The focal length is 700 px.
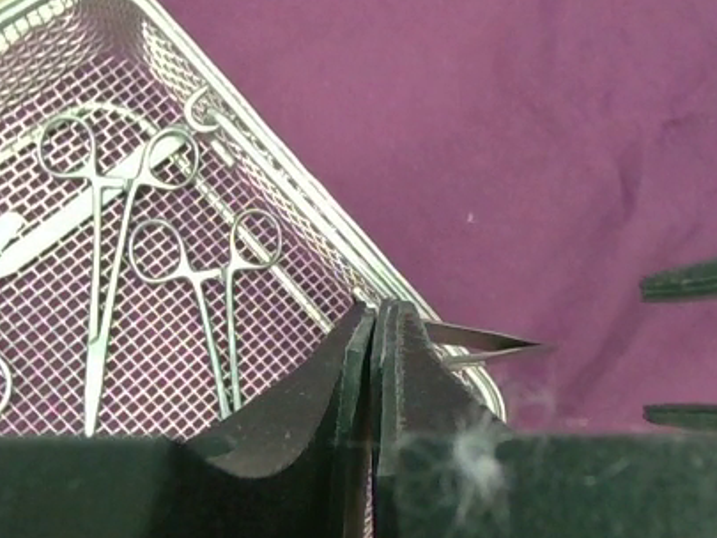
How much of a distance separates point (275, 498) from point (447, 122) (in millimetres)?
333

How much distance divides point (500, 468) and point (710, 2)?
1.535ft

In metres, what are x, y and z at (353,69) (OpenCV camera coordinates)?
(-0.002, -0.102, 0.353)

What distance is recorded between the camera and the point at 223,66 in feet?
1.111

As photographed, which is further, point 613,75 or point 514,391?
point 613,75

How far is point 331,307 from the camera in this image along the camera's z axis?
33.1 centimetres

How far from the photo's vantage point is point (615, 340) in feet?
1.191

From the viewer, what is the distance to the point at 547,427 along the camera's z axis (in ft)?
1.140

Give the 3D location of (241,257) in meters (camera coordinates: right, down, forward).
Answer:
(-0.052, -0.006, 0.319)

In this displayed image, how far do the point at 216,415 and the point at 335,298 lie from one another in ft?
0.242

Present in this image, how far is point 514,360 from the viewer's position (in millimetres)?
349

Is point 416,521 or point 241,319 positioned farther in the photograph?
point 241,319

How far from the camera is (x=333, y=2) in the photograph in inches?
14.00

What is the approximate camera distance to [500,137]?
366 mm

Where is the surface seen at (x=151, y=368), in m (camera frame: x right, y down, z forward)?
(-0.089, 0.043, 0.309)

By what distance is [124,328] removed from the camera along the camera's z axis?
31.2cm

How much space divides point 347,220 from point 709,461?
241 mm

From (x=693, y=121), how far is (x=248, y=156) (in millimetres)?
275

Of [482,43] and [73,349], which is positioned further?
[482,43]

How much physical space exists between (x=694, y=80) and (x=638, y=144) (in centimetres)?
6.2

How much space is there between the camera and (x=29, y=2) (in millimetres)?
256

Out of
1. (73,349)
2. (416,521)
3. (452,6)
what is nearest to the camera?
(416,521)

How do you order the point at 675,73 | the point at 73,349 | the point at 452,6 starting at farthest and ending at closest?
1. the point at 675,73
2. the point at 452,6
3. the point at 73,349
